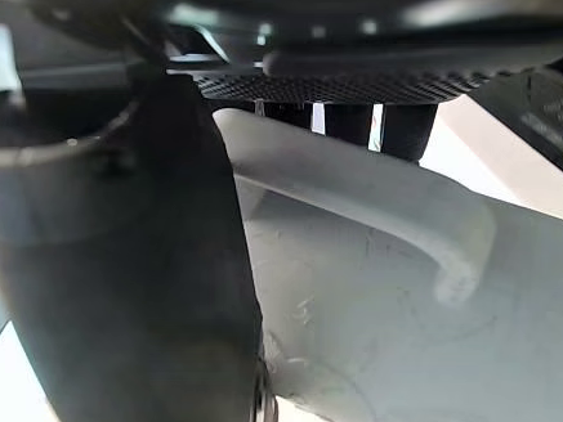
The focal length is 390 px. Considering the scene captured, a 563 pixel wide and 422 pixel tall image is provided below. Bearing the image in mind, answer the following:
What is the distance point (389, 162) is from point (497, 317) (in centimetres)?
4.0

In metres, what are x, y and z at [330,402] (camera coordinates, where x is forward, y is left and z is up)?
(0.085, -0.011, -0.043)

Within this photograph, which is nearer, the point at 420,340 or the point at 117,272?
the point at 117,272

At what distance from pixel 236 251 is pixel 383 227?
0.032 meters

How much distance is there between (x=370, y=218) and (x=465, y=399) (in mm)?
43

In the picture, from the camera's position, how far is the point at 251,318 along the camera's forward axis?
2.88 inches

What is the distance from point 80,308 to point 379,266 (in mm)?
57

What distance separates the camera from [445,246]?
0.077 meters

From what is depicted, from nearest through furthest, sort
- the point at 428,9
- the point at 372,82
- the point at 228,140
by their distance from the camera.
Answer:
the point at 428,9 < the point at 372,82 < the point at 228,140

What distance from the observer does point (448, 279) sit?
0.081 m

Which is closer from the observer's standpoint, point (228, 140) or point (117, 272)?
point (117, 272)

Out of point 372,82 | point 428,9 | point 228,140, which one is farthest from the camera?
point 228,140

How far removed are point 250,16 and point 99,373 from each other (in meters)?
0.056

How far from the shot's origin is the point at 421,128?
0.344ft

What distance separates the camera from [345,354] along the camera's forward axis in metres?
0.086

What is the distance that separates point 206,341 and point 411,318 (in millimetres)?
44

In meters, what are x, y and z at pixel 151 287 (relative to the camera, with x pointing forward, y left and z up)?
(0.057, 0.018, -0.011)

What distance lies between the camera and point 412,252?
8.4cm

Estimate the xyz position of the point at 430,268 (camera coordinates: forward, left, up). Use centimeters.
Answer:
(8.2, -3.3, -1.3)

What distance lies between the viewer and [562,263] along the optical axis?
79mm

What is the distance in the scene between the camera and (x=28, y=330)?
59mm

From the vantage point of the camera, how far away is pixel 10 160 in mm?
48
